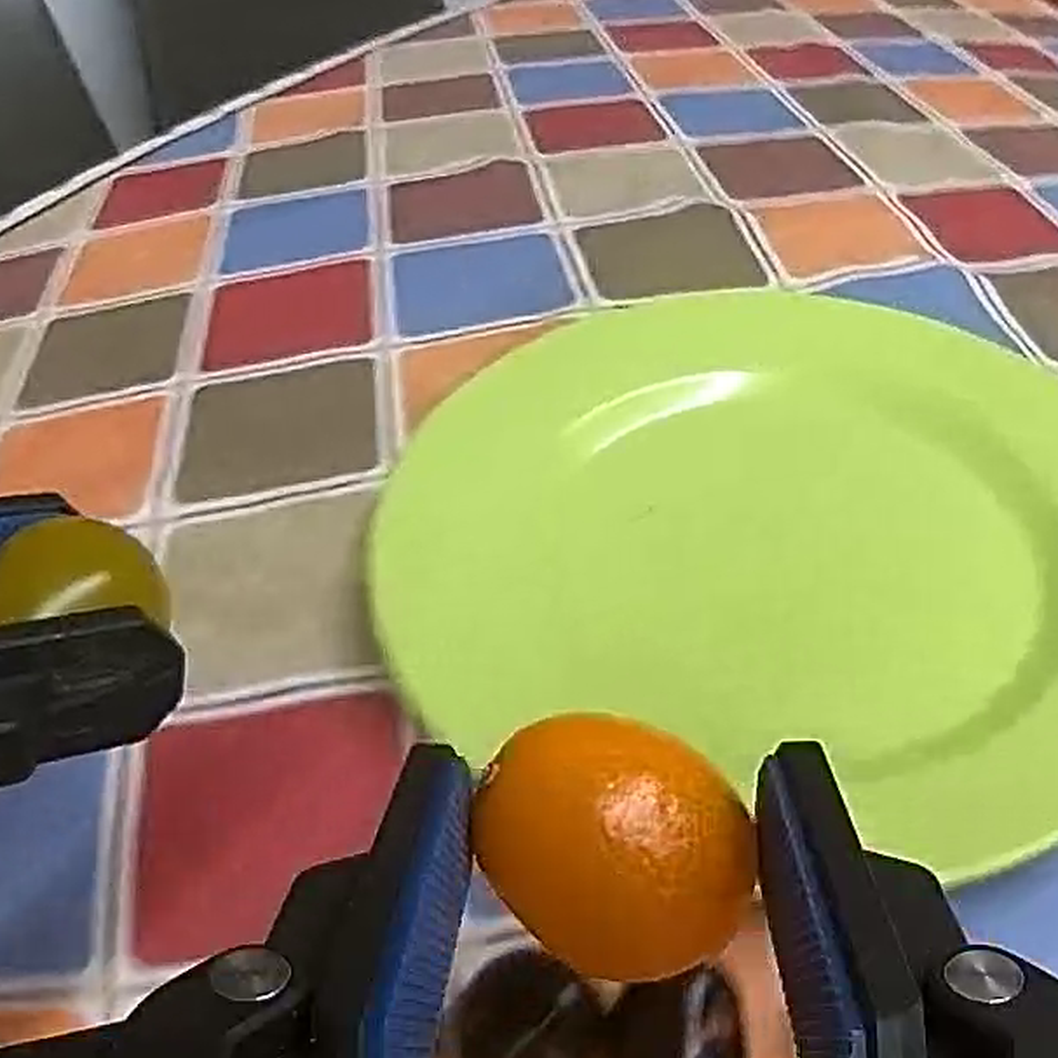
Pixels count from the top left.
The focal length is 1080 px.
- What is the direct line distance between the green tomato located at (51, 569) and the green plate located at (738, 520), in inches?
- Best guess: 7.7 inches.
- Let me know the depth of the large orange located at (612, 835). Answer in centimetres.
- Somewhere near 11.1 centimetres.
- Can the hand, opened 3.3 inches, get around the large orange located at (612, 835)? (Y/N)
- Y.
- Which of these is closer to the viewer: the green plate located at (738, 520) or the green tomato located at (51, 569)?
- The green tomato sits closer.
